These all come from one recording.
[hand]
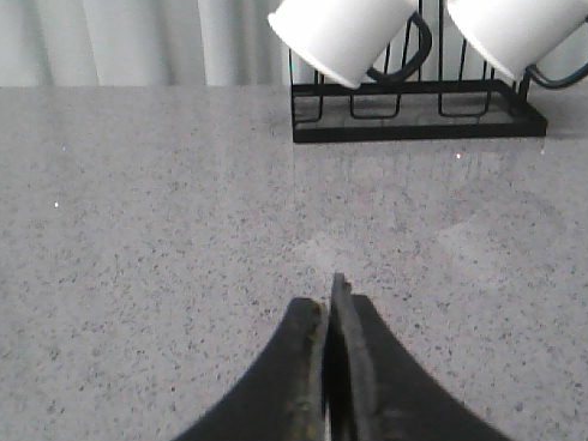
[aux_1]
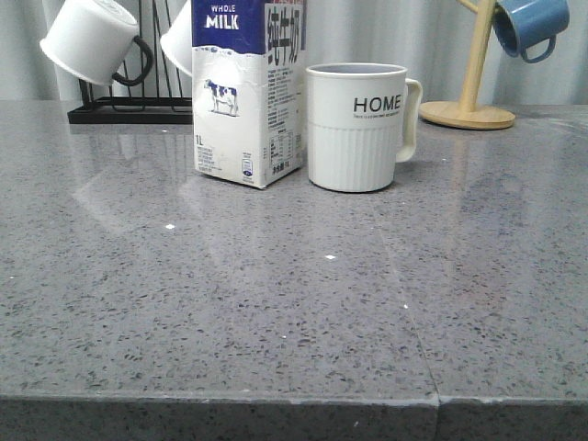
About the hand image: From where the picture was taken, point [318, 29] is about 439 mm away.
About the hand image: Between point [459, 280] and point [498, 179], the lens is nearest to point [459, 280].
